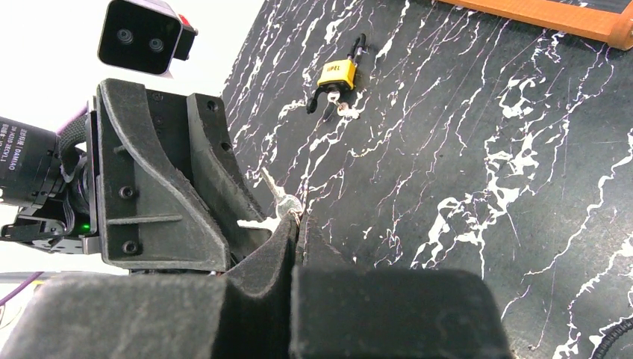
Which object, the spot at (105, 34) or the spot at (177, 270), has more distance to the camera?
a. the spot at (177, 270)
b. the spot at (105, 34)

b

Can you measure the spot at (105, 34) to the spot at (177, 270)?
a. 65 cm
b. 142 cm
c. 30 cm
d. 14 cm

d

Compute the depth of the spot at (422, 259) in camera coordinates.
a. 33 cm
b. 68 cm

a

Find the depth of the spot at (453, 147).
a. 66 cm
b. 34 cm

b

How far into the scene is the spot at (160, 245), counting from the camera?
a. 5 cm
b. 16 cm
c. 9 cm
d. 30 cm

b

